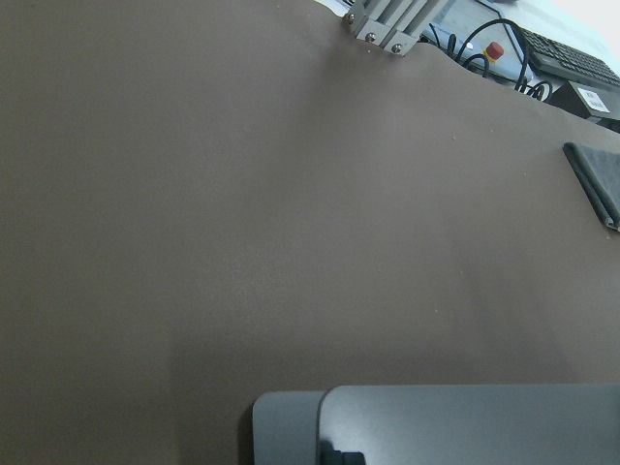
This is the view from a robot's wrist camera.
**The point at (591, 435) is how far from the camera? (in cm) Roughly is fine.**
about 31 cm

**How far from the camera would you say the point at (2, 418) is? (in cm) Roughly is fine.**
about 17 cm

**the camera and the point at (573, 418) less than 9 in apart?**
no

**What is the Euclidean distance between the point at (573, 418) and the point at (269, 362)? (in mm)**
about 231 mm

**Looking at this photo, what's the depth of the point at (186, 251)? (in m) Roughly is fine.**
about 0.24 m

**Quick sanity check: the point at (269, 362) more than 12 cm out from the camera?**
yes

